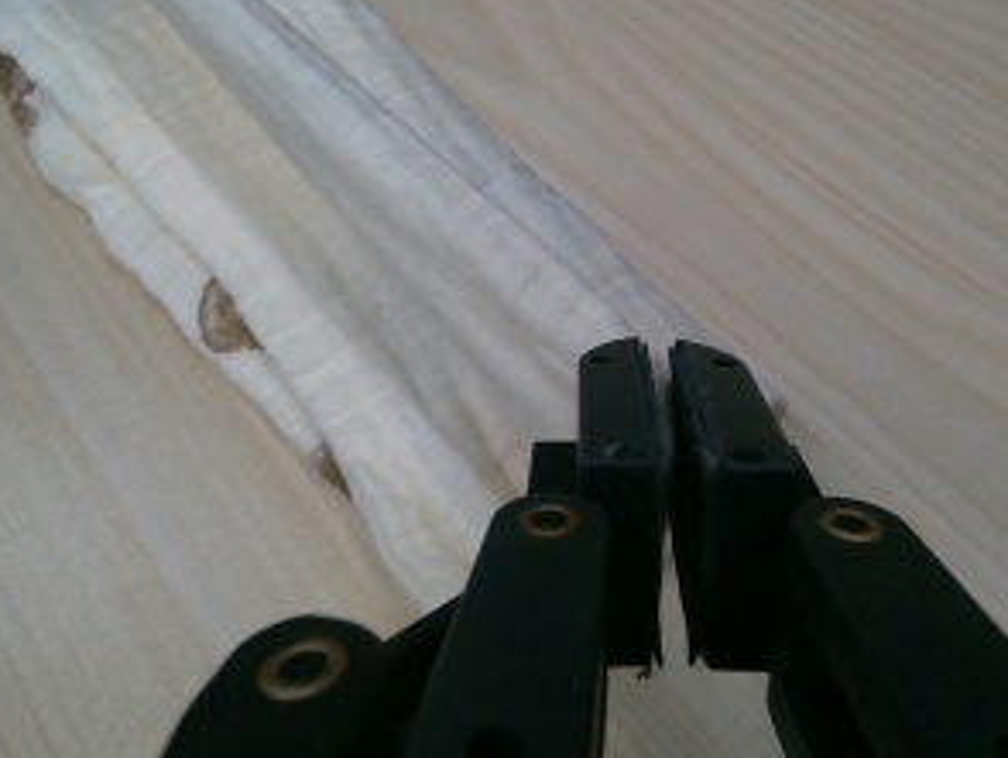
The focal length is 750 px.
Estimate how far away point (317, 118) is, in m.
0.182
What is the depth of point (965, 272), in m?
0.170
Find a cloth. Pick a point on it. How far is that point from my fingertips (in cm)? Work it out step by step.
Where the fingertips would meet: at (640, 389), depth ≈ 11.2 cm
Cloth: at (361, 258), depth ≈ 16.5 cm
Ahead = object depth - fingertip depth = 16.5 - 11.2 = 5.3 cm
Right of the fingertips ≈ -5.7 cm
Down from the fingertips ≈ -2.6 cm
Total distance = √(ahead² + right² + down²) = √(5.3² + (-5.7)² + (-2.6)²) = 8.2 cm
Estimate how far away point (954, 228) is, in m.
0.176
